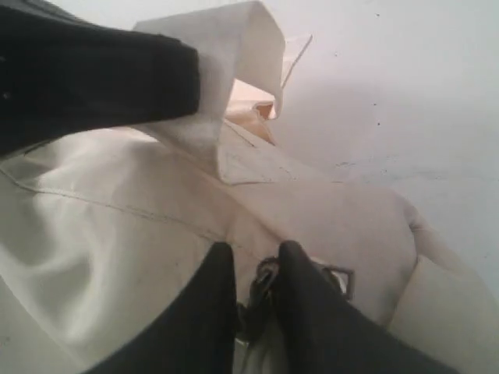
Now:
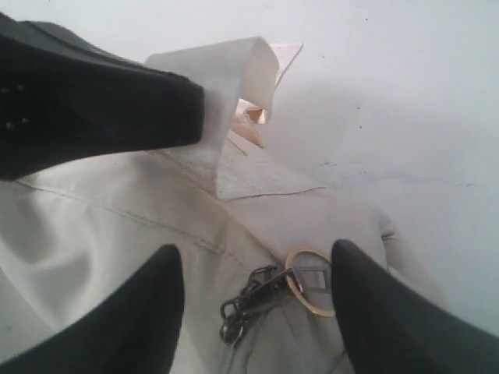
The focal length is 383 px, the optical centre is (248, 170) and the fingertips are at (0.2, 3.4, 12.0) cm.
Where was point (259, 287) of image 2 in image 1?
[272, 276]
